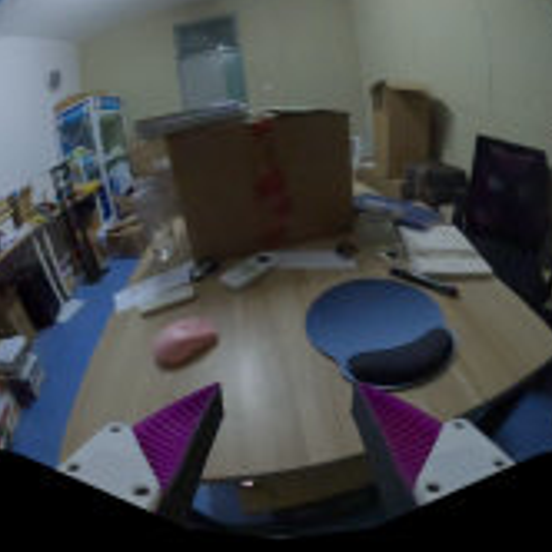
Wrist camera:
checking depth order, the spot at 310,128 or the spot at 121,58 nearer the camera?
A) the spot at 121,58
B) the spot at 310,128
B
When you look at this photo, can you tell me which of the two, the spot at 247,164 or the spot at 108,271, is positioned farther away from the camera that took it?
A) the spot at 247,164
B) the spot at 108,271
B
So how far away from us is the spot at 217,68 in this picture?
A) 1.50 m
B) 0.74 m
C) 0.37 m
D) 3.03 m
D
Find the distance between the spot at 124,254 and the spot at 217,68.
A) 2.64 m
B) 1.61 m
A
